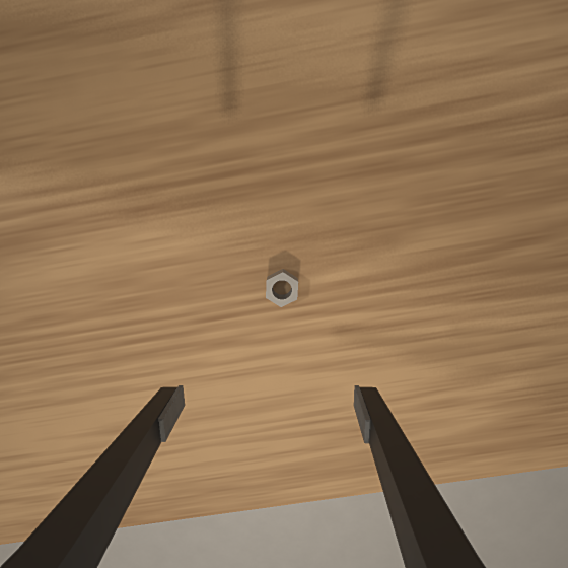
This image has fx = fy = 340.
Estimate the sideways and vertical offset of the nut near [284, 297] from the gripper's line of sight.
3 millimetres to the right, 11 millimetres up
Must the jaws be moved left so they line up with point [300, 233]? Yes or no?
no
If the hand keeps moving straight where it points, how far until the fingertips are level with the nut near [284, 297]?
90 millimetres
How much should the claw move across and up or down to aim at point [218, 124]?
34 millimetres to the left, 111 millimetres up
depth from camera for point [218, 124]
190 millimetres
